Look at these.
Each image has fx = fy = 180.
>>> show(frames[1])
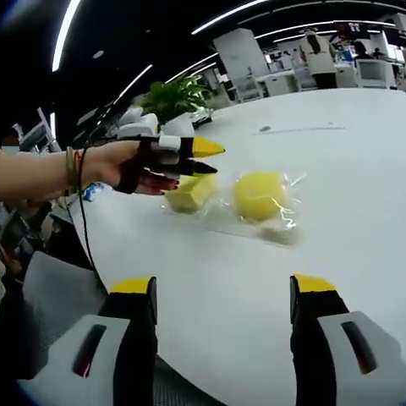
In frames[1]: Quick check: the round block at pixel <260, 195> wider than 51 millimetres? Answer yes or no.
Yes.
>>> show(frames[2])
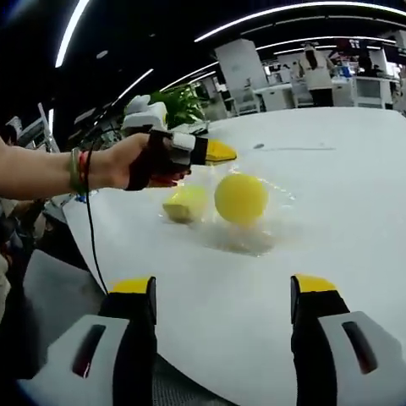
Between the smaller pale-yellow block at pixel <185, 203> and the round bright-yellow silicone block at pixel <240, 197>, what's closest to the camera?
The round bright-yellow silicone block.
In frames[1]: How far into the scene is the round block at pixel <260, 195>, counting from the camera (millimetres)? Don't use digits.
Two hundred forty-four millimetres.
